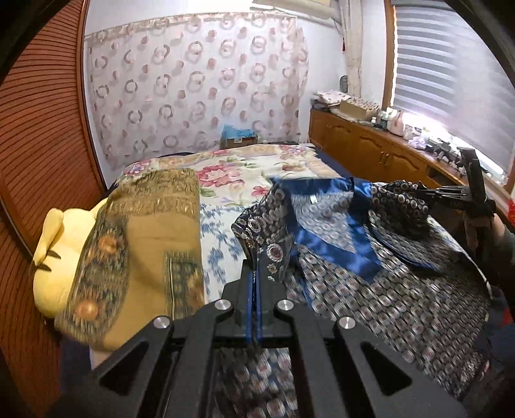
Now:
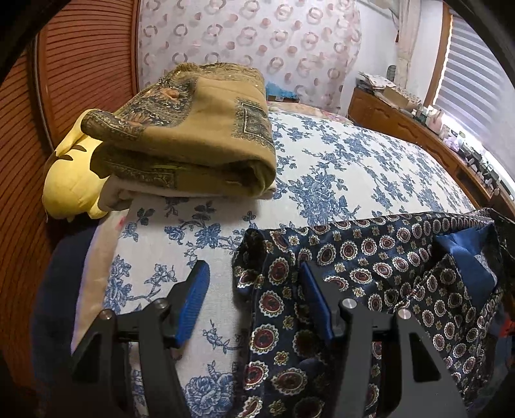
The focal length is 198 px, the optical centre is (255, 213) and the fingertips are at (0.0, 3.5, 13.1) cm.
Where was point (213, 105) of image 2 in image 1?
[145, 276]
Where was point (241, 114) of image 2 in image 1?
[169, 284]
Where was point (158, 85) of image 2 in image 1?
[95, 236]
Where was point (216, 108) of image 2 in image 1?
[148, 280]
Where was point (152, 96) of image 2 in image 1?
[93, 259]
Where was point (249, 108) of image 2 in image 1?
[177, 266]
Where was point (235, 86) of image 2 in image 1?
[163, 226]
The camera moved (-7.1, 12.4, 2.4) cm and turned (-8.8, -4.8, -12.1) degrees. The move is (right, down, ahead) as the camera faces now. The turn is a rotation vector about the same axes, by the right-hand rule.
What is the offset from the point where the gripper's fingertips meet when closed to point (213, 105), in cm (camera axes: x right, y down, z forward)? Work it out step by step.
Match in image 1: (145, 276)
Lens distortion: too large to triangulate
Depth ≈ 18.1 cm
Right of the camera ≈ -4.4 cm
Down from the camera ≈ -11.2 cm
Offset = (right, down, depth) - fingertips = (-4.4, -11.2, 18.1) - (0.0, 3.5, 13.1) = (-4.4, -14.7, 5.0) cm
Is that point where the fingertips would close? no
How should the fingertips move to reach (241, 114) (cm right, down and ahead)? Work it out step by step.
Match in image 1: (169, 284)
Lens distortion: too large to triangulate
Depth ≈ 17.0 cm
Right of the camera ≈ -1.3 cm
Down from the camera ≈ -9.4 cm
Offset = (right, down, depth) - fingertips = (-1.3, -9.4, 17.0) - (0.0, 3.5, 13.1) = (-1.3, -12.9, 3.9) cm
Is that point where the fingertips would close? no
